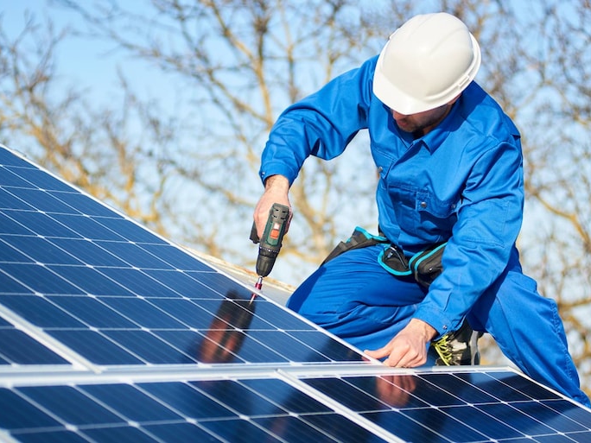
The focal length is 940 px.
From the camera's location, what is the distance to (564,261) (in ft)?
54.9

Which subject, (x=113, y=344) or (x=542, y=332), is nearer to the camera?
(x=113, y=344)

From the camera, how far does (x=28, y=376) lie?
2863 mm

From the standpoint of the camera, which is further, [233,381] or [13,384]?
[233,381]

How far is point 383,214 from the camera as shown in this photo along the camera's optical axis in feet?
19.4

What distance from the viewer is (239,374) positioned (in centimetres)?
362

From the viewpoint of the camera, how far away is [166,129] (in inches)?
810

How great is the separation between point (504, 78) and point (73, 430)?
15.9m

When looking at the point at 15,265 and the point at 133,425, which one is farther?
the point at 15,265

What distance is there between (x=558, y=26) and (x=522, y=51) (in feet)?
3.88

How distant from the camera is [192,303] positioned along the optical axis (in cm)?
430

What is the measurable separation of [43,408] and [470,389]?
2.42 meters

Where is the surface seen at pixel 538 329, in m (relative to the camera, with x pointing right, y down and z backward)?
(1.35, 0.60, -5.25)

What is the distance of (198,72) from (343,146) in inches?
594

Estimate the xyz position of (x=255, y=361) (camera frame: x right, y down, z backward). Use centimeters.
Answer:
(-17, 58, -386)

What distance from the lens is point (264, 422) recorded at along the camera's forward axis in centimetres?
324

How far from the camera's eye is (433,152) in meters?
5.22

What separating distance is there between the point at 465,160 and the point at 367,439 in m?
2.08

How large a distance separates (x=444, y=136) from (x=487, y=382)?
136 cm

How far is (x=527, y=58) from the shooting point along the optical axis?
56.6 feet

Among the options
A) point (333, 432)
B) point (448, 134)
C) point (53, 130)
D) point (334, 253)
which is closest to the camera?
point (333, 432)

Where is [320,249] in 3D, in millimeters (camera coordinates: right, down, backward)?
(549, 614, -20261)

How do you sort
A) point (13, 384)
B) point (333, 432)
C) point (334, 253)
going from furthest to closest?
point (334, 253)
point (333, 432)
point (13, 384)
